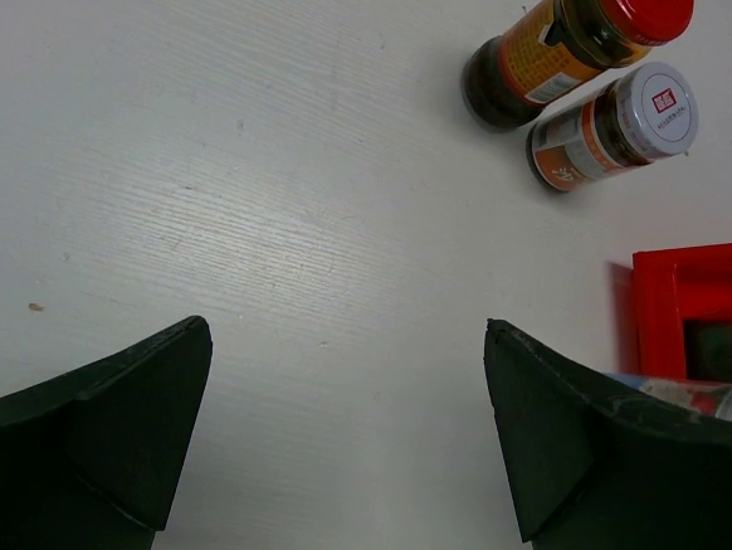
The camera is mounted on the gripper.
Relative to the camera, the grey-lidded jar located at (614,125) sits at a depth of 12.3 inches.
Checking the spot at pixel (29,330) against the spot at pixel (333,310), the farther from the camera turns out to be the spot at pixel (333,310).
The estimated depth of the spot at pixel (508,376) from the camera is 4.9 inches.
From the viewpoint of this photo, the spot at pixel (218,540) is 10.8 inches away.
The spot at pixel (677,161) sits 17.8 inches from the camera.
The spot at pixel (218,540) and the grey-lidded jar located at (614,125) are 13.6 inches apart.
Relative to the camera, the spot at pixel (684,176) sits at a depth of 17.8 inches.
Looking through the camera, the spot at pixel (364,146) is about 13.1 inches away.
